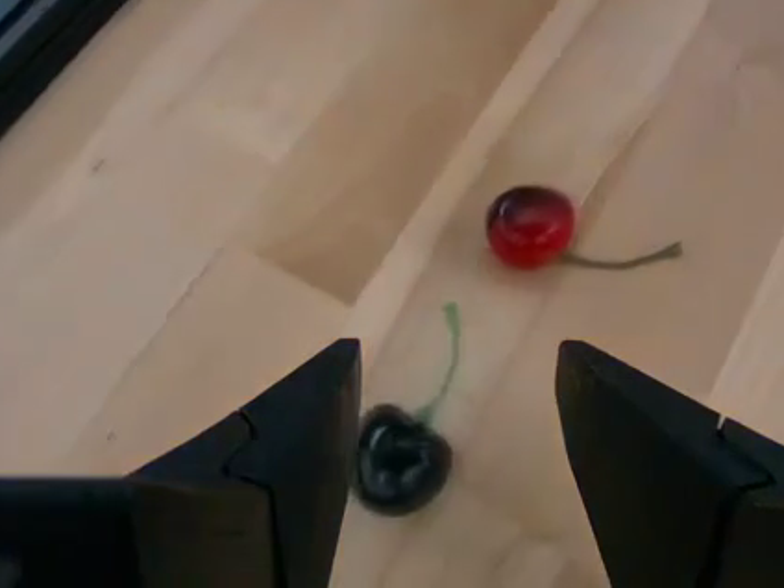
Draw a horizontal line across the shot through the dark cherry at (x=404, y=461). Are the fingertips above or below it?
above

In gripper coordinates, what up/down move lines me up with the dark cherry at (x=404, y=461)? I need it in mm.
32mm down

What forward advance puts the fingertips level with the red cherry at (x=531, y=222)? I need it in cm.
around 5.1cm

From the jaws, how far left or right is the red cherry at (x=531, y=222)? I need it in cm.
2.1cm right

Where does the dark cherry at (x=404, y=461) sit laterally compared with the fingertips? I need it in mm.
11mm left

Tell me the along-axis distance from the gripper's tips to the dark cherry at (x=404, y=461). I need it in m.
around 0.014m

